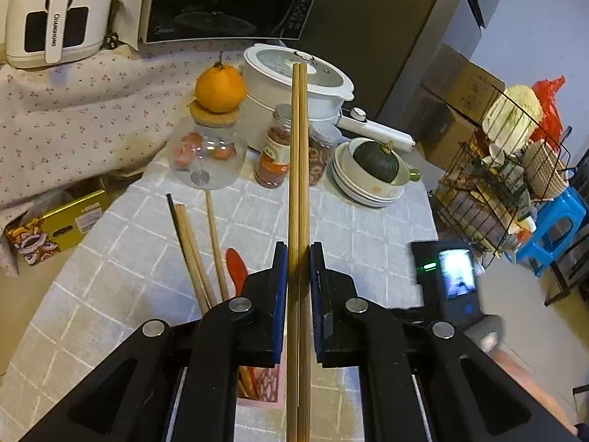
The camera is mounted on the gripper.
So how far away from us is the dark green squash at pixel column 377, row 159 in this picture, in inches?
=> 20.6 in
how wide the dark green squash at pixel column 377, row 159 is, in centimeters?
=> 9.1 cm
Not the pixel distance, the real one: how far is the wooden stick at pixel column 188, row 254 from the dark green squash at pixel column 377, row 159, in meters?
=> 0.419 m
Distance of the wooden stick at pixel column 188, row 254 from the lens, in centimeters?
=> 18.5 cm
